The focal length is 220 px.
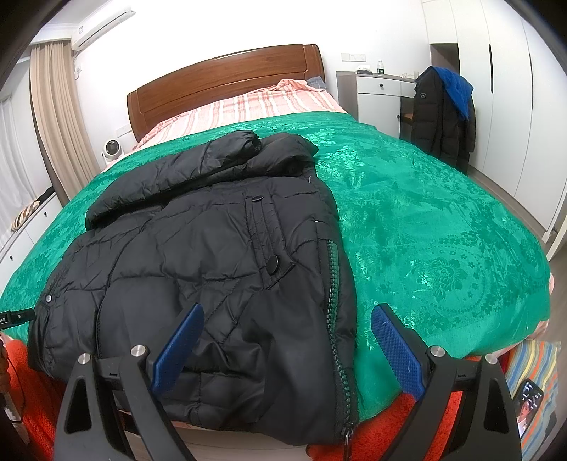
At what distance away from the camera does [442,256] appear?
0.20 metres

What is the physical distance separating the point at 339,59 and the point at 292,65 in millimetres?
479

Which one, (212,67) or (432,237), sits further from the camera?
(212,67)

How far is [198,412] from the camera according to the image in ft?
0.35

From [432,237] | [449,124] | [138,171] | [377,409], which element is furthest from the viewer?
[449,124]

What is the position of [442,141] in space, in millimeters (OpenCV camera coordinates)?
(1161, -769, 1191)

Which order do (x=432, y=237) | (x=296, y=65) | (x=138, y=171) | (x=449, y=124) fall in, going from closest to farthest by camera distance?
(x=432, y=237), (x=138, y=171), (x=449, y=124), (x=296, y=65)

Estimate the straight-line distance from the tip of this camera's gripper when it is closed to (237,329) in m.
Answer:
0.04

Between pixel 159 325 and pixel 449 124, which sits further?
pixel 449 124

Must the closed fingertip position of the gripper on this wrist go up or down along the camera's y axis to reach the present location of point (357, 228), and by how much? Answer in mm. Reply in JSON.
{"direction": "up", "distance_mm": 56}

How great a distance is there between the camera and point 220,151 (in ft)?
1.13

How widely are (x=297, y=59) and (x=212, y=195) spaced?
1839mm

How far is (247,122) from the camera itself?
1020mm

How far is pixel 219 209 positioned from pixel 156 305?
0.13m

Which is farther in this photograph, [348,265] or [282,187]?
[282,187]

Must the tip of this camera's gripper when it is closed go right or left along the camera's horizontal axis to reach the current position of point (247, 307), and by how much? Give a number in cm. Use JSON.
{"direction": "left", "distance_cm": 2.9}

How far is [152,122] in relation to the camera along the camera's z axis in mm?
1465

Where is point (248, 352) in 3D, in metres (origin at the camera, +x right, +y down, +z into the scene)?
(-0.024, 0.069, 0.126)

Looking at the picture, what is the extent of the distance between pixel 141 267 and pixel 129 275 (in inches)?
0.69

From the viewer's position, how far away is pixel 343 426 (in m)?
0.08

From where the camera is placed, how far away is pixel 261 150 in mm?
346

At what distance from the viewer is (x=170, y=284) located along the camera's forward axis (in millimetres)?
172

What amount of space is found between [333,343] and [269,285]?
0.07 meters

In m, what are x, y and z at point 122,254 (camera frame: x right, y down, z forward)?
(-0.200, 0.012, 0.211)

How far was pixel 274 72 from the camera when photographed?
1.40 m

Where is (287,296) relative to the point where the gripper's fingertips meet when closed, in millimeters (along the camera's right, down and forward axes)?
(0, -4, 6)

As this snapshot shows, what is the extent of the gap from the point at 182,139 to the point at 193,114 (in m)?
0.56
